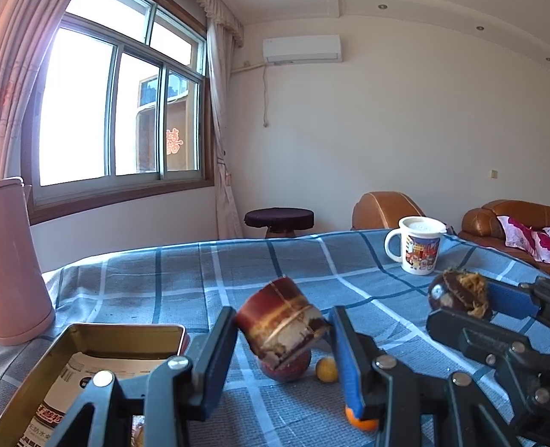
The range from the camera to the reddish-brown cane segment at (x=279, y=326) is 10 cm.
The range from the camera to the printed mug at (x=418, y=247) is 44 cm.
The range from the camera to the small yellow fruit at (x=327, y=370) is 21 cm.
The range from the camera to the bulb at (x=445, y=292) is 11 cm.
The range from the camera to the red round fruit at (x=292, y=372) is 20 cm.
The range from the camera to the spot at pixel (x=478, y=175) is 214 cm.
